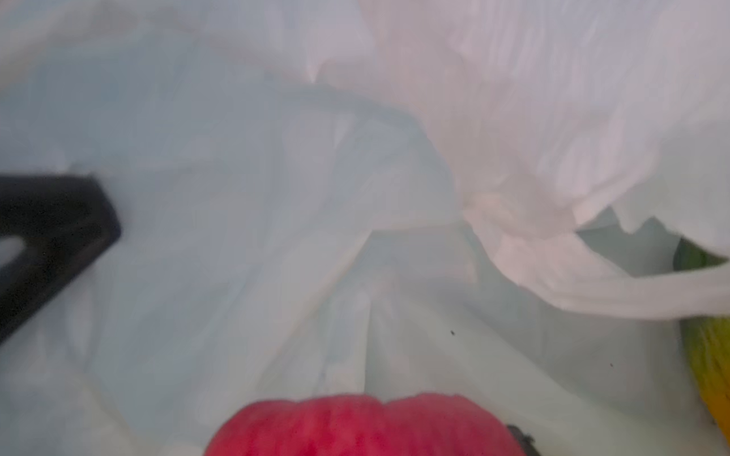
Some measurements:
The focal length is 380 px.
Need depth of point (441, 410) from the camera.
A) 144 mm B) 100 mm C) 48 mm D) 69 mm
D) 69 mm
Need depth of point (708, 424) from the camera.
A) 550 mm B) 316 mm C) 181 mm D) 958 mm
C) 181 mm
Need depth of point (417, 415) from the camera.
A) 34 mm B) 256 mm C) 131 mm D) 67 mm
D) 67 mm
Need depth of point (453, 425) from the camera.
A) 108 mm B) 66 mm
B) 66 mm
